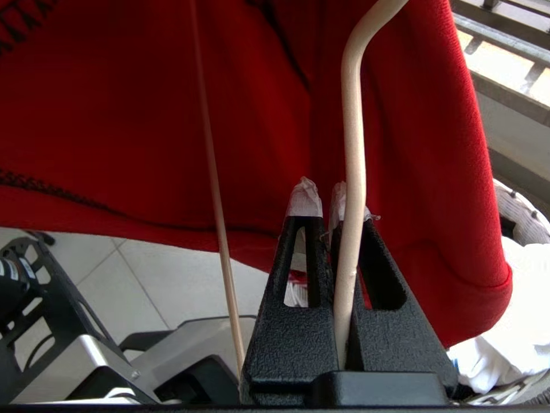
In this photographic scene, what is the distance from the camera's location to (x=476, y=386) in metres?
0.430

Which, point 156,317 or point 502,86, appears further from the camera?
point 156,317

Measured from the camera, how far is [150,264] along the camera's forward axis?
1.113 m

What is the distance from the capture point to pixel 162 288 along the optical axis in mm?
1064

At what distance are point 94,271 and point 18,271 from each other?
2.186 ft

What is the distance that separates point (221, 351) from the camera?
2.165ft

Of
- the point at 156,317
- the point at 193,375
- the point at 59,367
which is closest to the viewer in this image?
the point at 59,367

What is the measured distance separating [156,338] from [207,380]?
15.5cm

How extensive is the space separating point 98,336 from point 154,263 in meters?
0.614

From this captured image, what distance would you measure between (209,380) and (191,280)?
0.426m

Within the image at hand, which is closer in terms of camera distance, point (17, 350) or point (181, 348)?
point (17, 350)

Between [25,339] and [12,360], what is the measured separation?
0.091 ft

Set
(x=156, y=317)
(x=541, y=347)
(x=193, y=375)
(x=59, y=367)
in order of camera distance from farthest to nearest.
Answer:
1. (x=156, y=317)
2. (x=193, y=375)
3. (x=59, y=367)
4. (x=541, y=347)

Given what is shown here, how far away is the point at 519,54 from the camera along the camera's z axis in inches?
26.70

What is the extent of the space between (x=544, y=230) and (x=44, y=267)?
28.24 inches

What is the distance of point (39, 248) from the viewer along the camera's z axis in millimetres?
593

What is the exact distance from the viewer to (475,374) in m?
0.430

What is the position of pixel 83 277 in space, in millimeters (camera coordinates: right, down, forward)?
(-591, 220, 1181)

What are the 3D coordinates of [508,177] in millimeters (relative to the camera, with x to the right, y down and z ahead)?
(562, -70, 861)

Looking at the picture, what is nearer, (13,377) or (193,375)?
(13,377)

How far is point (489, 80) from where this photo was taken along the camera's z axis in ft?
2.238

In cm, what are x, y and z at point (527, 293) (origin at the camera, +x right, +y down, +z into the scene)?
(31.2, 10.7, 44.0)

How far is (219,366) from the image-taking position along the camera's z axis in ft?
2.124
